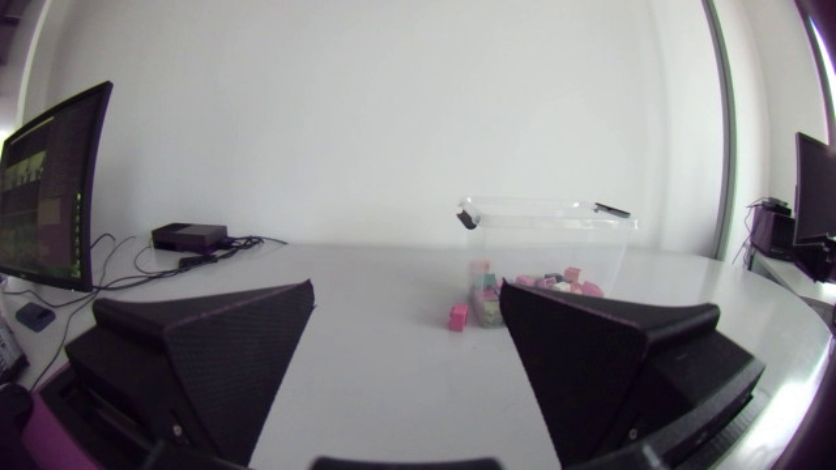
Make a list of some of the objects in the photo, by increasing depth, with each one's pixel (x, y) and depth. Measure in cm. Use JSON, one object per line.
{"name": "clear plastic container", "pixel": [576, 247], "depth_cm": 37.3}
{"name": "colored block", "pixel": [491, 316], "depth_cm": 41.1}

